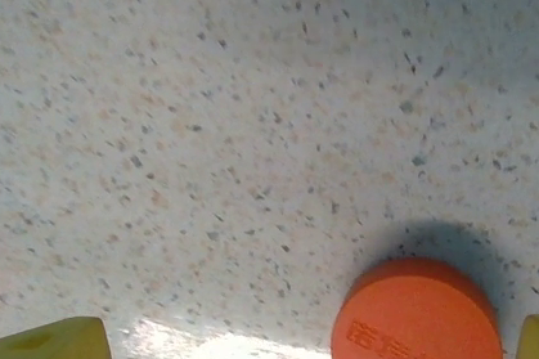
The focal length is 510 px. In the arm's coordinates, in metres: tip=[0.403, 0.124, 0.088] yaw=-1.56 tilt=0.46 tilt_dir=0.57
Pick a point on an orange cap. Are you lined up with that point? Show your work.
Orange cap: at (416, 345)
Going straight down, the gripper lands at: (369, 241)
Gap right in the image: about 0.017 m
Gap up in the image: about -0.025 m
Image right, in the arm's axes = (cos(yaw), sin(yaw)) = (cos(-1.56), sin(-1.56)) = (0.011, -1.000)
Image up, in the arm's axes = (-sin(yaw), cos(yaw)) = (1.000, 0.011)
Move = gap right * image right + gap up * image up = 0.017 * (0.011, -1.000) + (-0.025) * (1.000, 0.011) = (-0.025, -0.017) m
New position = tip + move = (0.403, 0.124) + (-0.025, -0.017) = (0.378, 0.107) m
Length of the move = sqrt((-0.025)^2 + (-0.017)^2) = 0.030 m
Lined up (within 0.02 m)? 0.030 >= 0.02, so no
